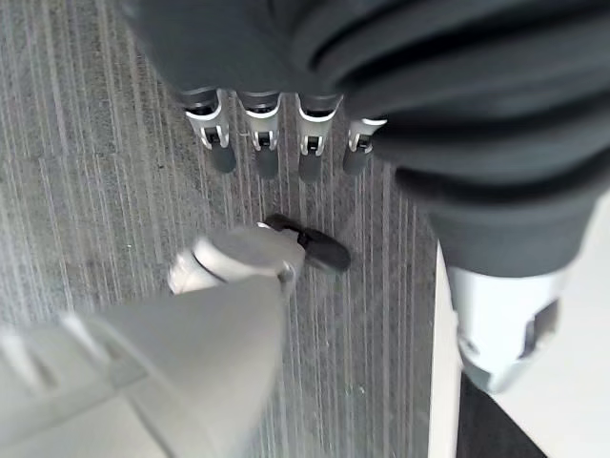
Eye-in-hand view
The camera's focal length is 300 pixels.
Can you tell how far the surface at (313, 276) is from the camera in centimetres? 63.6
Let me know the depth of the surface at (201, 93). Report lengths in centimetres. 9.9
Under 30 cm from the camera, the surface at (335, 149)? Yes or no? No
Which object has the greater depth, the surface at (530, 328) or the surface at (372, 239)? surface at (372, 239)
